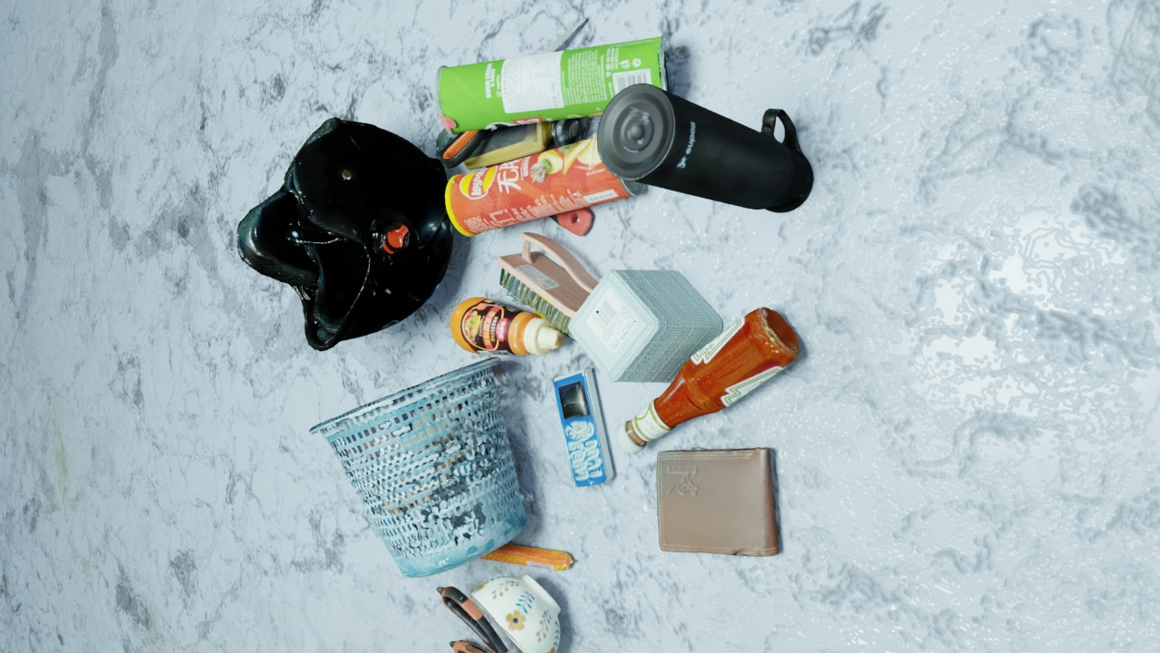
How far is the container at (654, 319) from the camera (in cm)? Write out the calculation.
Edges: (597, 367), (687, 279)
Actual span across the view: about 12.1 cm
Apparent span = sqrt((687 - 597)^2 + (367 - 279)^2) = 126 px
Focal length: about 830 px
Depth = focal length * actual span / apparent span = 830 * 12.1 / 126 = 79.7 cm
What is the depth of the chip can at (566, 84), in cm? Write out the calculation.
Edges: (438, 102), (666, 70)
Actual span across the view: about 23.3 cm
Apparent span = sqrt((666 - 438)^2 + (102 - 70)^2) = 230 px
Depth = focal length * actual span / apparent span = 830 * 23.3 / 230 = 84.1 cm
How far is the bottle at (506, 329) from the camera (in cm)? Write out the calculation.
Edges: (450, 329), (564, 335)
Actual span across the view: about 13.0 cm
Apparent span = sqrt((564 - 450)^2 + (335 - 329)^2) = 114 px
Depth = focal length * actual span / apparent span = 830 * 13.0 / 114 = 94.6 cm
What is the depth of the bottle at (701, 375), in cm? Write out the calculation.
Edges: (623, 447), (789, 323)
Actual span across the view: about 19.8 cm
Apparent span = sqrt((789 - 623)^2 + (447 - 323)^2) = 207 px
Depth = focal length * actual span / apparent span = 830 * 19.8 / 207 = 79.4 cm
